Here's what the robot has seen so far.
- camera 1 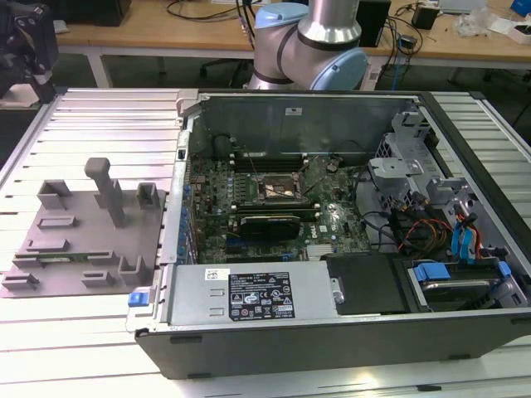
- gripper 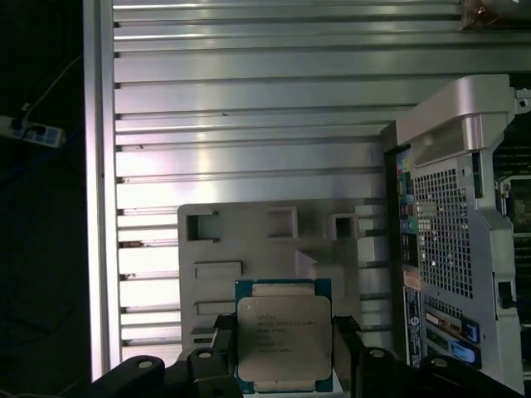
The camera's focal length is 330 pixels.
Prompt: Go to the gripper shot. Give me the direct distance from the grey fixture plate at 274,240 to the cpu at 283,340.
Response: About 25.6 centimeters.

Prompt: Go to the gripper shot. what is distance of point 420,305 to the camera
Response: About 38.3 centimeters.

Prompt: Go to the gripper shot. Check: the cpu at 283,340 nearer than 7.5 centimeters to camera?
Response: No.

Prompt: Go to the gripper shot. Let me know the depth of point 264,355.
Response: About 14.3 centimeters.

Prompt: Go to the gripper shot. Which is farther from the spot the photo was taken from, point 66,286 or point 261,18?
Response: Point 66,286.

